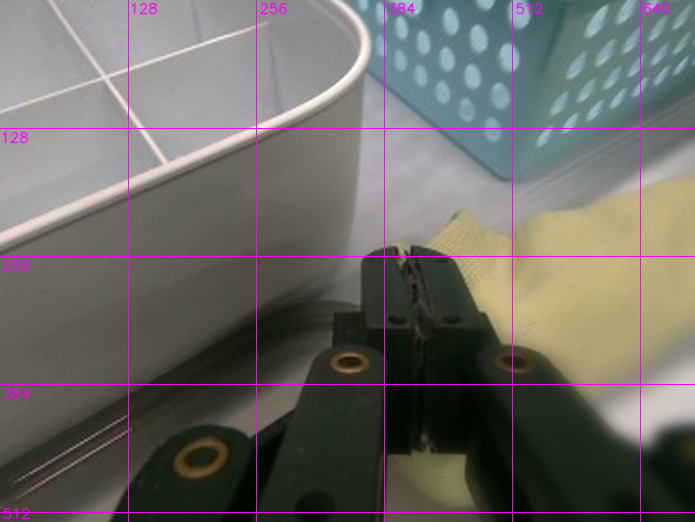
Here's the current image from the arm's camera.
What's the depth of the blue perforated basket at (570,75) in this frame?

160 mm

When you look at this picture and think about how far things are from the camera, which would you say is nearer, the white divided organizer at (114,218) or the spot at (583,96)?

the white divided organizer at (114,218)

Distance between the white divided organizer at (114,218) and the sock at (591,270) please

134 mm

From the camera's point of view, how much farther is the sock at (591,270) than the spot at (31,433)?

21 mm

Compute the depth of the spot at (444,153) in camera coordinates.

210 mm

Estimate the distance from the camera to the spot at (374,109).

229 mm

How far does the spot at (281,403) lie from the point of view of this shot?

142 mm

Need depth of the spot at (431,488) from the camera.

101 mm

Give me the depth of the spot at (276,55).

176 mm

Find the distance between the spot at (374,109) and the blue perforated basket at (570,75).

94 mm

